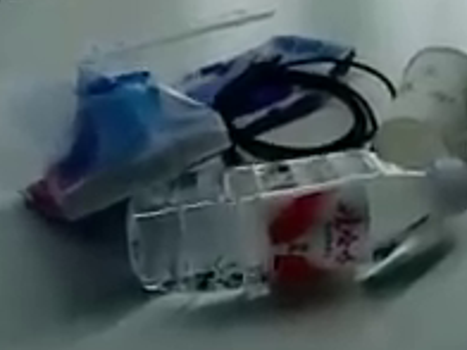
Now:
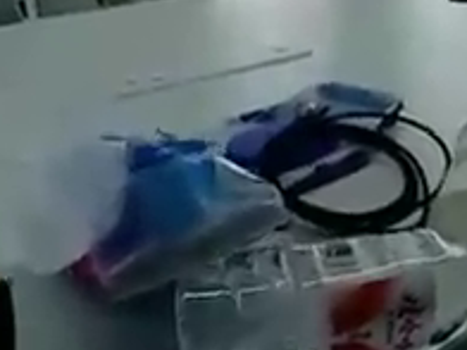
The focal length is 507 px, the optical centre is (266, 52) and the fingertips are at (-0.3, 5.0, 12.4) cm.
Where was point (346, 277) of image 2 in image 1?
[284, 192]
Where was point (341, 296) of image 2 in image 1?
[278, 208]
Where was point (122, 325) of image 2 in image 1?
[80, 251]
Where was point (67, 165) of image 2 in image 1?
[27, 101]
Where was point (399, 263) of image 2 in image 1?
[336, 180]
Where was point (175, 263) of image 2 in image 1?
[126, 183]
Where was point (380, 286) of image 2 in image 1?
[314, 199]
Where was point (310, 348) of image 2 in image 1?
[254, 262]
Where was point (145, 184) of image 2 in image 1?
[97, 109]
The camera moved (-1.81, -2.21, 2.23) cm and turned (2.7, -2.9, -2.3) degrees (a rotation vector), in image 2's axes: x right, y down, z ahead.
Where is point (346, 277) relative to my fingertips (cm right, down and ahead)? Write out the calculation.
Same point in image 1: (284, 192)
Lens distortion: too large to triangulate
Depth ≈ 19.7 cm
Right of the camera ≈ 3.4 cm
Down from the camera ≈ 9.5 cm
Offset = (right, down, depth) - fingertips = (3.4, 9.5, 19.7) - (-0.3, 5.0, 12.4) = (3.7, 4.5, 7.3) cm
Between the fingers? no
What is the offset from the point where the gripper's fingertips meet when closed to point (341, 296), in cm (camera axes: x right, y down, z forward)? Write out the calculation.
Same point in image 1: (278, 208)
Lens distortion: too large to triangulate
Depth ≈ 19.2 cm
Right of the camera ≈ 3.2 cm
Down from the camera ≈ 10.2 cm
Offset = (right, down, depth) - fingertips = (3.2, 10.2, 19.2) - (-0.3, 5.0, 12.4) = (3.5, 5.2, 6.8) cm
Between the fingers? no
